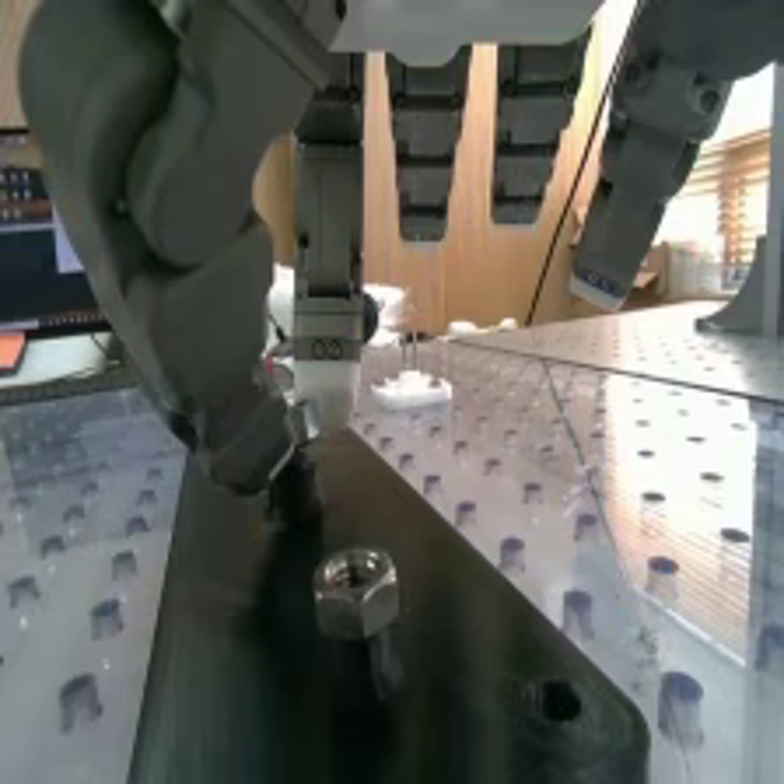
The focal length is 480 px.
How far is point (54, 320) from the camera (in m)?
0.96
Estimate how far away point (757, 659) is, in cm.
8.4
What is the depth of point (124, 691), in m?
0.09
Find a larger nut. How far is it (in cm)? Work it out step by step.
Pixel: (358, 593)
Opposite edges: (316, 595), (397, 595)
Size in the image = 397 - 316 = 81 px
Actual size ≈ 1.2 cm
Depth = focal length × actual size / size in the image = 480 × 1.2 / 81 = 7.1 cm
